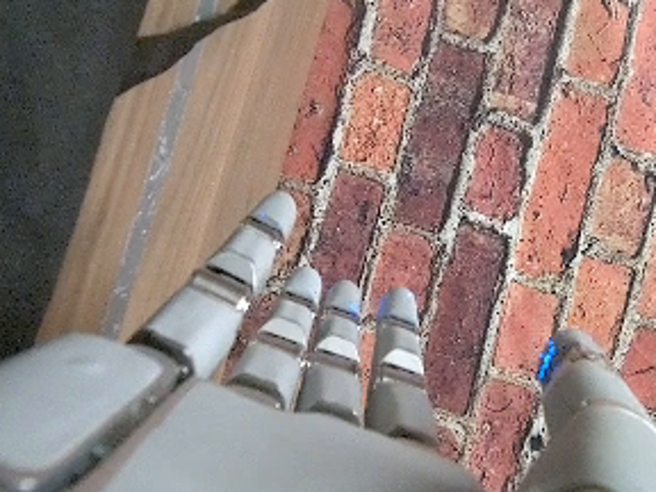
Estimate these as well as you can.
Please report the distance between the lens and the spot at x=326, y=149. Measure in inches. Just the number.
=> 21.0
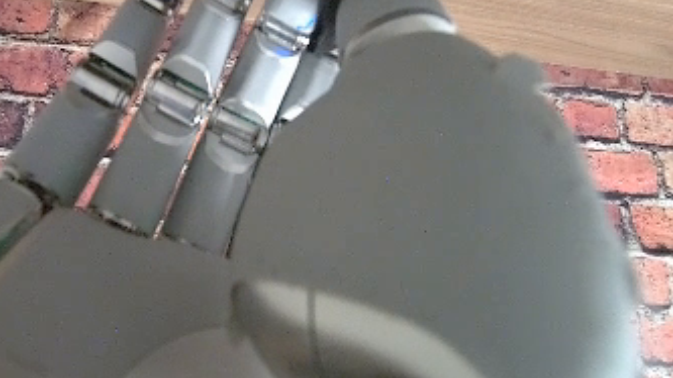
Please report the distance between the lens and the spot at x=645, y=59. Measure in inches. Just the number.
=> 28.7
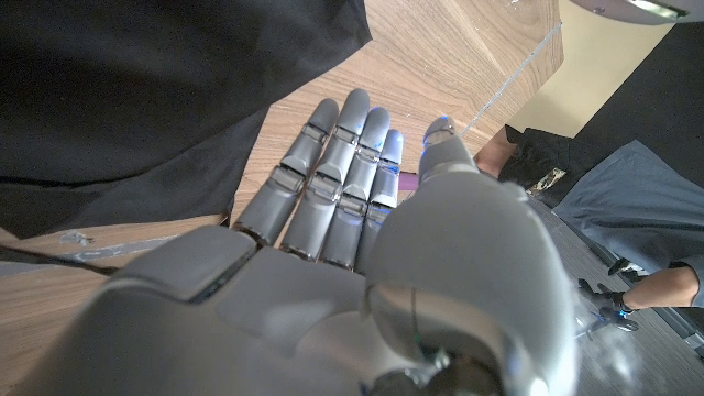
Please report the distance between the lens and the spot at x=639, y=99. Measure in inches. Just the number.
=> 49.2
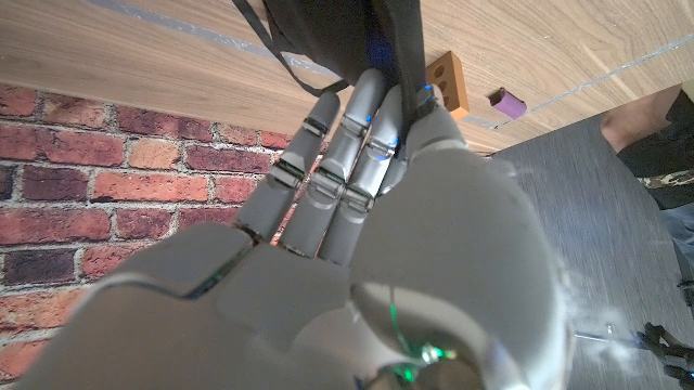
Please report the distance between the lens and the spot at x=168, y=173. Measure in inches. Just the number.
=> 20.9
